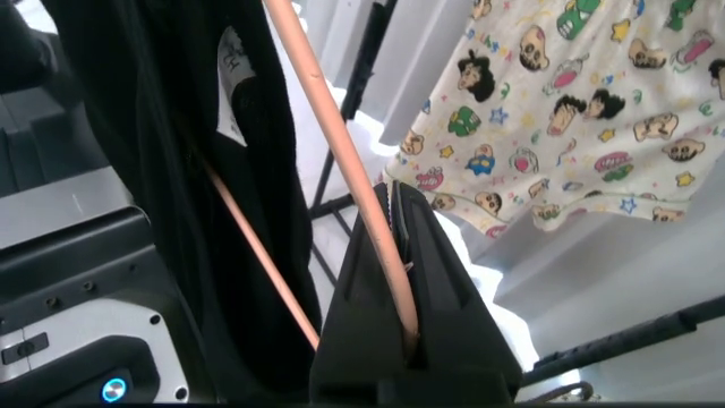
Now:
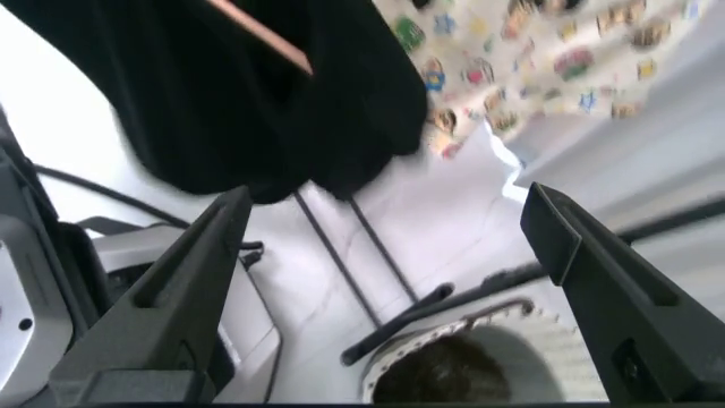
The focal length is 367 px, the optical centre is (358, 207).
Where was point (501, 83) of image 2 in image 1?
[545, 174]
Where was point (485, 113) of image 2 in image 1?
[529, 201]
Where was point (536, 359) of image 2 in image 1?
out of view
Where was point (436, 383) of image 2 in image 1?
out of view
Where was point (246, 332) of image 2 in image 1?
out of view
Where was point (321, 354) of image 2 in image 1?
out of view
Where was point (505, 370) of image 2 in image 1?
out of view
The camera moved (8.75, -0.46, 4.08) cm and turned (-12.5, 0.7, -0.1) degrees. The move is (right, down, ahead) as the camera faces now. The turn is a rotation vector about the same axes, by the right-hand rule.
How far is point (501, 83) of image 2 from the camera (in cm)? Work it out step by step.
Match in image 1: (545, 174)
Lens distortion: small
With the camera's turn undone = (545, 174) rotated by (12.5, -0.7, 0.1) degrees = (548, 91)
Shift in x = 548 - 501 = 47 px
Pixels from centre = 548 - 358 = 190 px
Depth = (focal length · move right - pixels from centre · move ahead) / shift = (367 · 8.75 - 190 · 4.08) / 47 = (3211.25 - 775.2) / 47 = 2436.05 / 47 = 51.8 cm
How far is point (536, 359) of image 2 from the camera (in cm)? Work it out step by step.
Match in image 1: out of view, so can't triangulate
Depth by eye ≈ 79.7 cm
